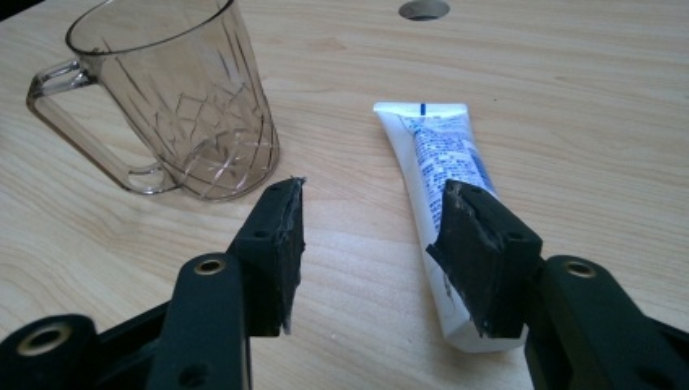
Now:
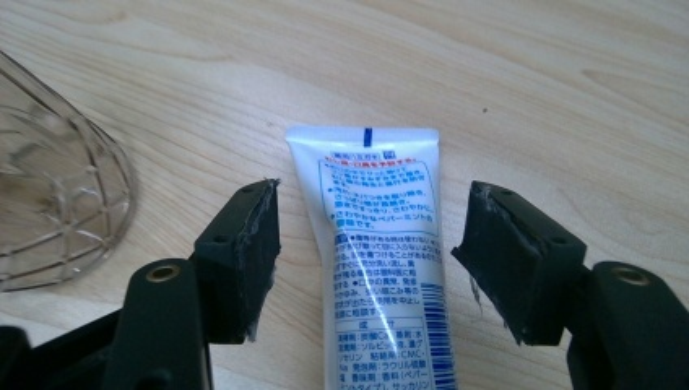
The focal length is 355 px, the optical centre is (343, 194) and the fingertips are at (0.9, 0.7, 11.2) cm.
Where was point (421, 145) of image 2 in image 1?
[457, 113]
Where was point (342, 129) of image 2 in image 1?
[407, 104]
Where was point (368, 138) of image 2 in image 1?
[423, 110]
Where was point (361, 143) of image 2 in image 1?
[419, 113]
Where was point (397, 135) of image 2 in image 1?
[440, 107]
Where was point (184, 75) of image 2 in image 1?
[304, 99]
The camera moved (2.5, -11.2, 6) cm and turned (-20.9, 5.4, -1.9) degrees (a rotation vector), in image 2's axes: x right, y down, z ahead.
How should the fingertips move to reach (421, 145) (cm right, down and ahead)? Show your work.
Match in image 1: (457, 113)
Lens distortion: small
Without the rotation = (457, 113) rotated by (20.9, -5.4, 1.9) degrees = (442, -34)
Shift in y = -34 - 145 = -179 px
Pixels from centre = -34 - 194 = -228 px
Depth = (focal length * move down - pixels from centre * move ahead) / shift = (355 * (-11.2) - (-228) * 6) / (-179) = (-3976 - (-1368)) / (-179) = -2608 / (-179) = 14.6 cm
Right of the camera = (x - centre x) * depth / focal length = (421 - 343) * 14.6 / 355 = 3.2 cm
Down from the camera = (y - centre y) * depth / focal length = (145 - 194) * 14.6 / 355 = -2.0 cm
From the fingertips = (right, down, depth) - fingertips = (3.2, -2.0, 14.6) - (0.9, 0.7, 11.2) = (2.3, -2.7, 3.4) cm
Would closing now pinch that exact spot? no
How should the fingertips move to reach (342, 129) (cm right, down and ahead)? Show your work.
Match in image 1: (407, 104)
Lens distortion: small
Without the rotation = (407, 104) rotated by (20.9, -5.4, 1.9) degrees = (387, -51)
Shift in y = -51 - 129 = -180 px
Pixels from centre = -51 - 194 = -245 px
Depth = (focal length * move down - pixels from centre * move ahead) / shift = (355 * (-11.2) - (-245) * 6) / (-180) = (-3976 - (-1470)) / (-180) = -2506 / (-180) = 13.9 cm
Right of the camera = (x - centre x) * depth / focal length = (342 - 343) * 13.9 / 355 = 0.0 cm
Down from the camera = (y - centre y) * depth / focal length = (129 - 194) * 13.9 / 355 = -2.5 cm
From the fingertips = (right, down, depth) - fingertips = (0.0, -2.5, 13.9) - (0.9, 0.7, 11.2) = (-0.9, -3.2, 2.7) cm
Would closing now pinch that exact spot? no
